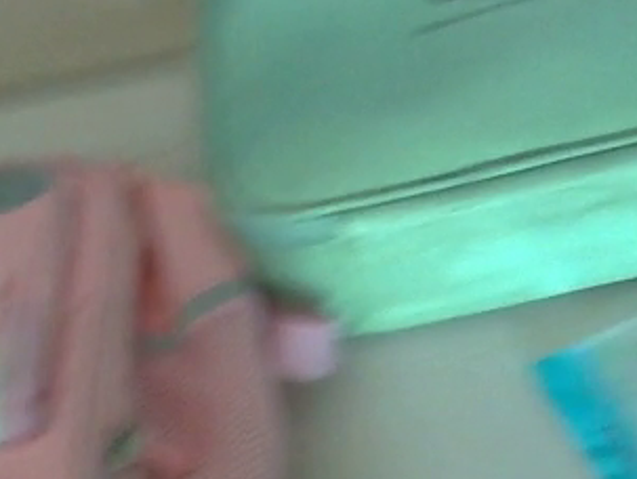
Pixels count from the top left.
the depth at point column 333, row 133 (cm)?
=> 34.5 cm or so.
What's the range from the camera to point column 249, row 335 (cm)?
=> That's 33.0 cm.
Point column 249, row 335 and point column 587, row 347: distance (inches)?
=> ~5.6 in
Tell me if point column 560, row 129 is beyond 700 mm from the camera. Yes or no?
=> no
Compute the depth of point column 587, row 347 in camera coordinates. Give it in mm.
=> It's roughly 351 mm from the lens.
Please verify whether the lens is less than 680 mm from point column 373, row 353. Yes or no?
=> yes
